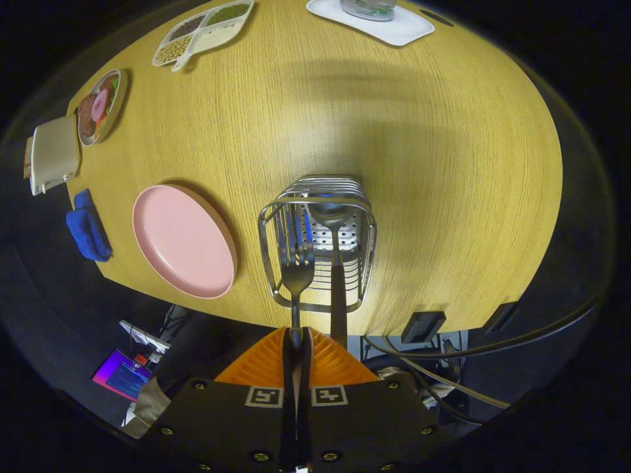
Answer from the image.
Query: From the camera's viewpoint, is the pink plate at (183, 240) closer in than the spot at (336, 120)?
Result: no
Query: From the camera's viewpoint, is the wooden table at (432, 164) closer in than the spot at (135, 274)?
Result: yes
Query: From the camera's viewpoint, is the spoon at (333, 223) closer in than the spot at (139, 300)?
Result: yes
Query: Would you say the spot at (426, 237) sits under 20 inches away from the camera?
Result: yes
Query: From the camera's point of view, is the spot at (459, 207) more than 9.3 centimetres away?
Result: yes
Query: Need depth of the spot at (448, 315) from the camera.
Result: 264 millimetres
